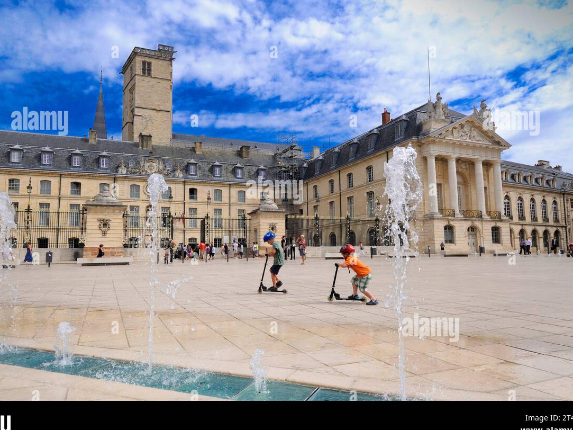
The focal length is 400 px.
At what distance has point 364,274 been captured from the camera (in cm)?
752

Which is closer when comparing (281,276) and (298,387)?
(298,387)

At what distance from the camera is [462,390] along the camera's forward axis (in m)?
2.96

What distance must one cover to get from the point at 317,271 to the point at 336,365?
42.1 ft

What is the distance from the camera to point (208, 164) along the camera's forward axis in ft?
163

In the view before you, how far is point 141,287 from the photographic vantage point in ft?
33.1

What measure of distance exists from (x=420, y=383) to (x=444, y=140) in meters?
39.9

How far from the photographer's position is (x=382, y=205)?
4026cm

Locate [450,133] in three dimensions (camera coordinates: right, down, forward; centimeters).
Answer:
(1645, -816, 4025)

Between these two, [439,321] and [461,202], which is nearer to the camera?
[439,321]

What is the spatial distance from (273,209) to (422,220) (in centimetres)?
1803

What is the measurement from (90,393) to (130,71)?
6392 cm

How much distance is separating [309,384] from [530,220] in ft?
207

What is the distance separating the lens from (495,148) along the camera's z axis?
42929mm

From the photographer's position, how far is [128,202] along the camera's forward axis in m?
44.4

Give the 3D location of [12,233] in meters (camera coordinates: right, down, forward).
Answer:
(-23.43, 1.61, 33.14)

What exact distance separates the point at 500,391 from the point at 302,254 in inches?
832

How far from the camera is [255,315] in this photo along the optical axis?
19.9 ft

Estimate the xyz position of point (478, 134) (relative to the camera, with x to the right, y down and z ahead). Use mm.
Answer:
(20171, -8485, 42240)

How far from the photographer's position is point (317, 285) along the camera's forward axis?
423 inches
